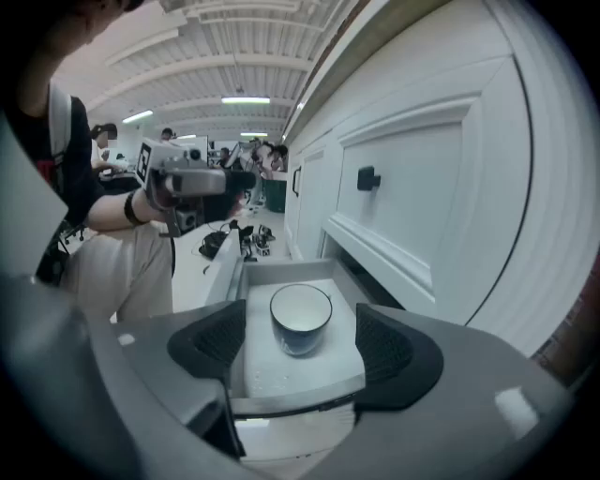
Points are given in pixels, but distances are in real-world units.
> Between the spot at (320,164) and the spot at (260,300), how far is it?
Roughly 361 millimetres.
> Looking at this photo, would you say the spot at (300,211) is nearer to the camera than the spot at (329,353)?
No.
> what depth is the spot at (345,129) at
Roughly 203 millimetres.
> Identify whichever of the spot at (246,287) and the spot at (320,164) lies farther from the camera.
The spot at (320,164).
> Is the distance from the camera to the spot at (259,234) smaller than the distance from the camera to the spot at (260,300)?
No.
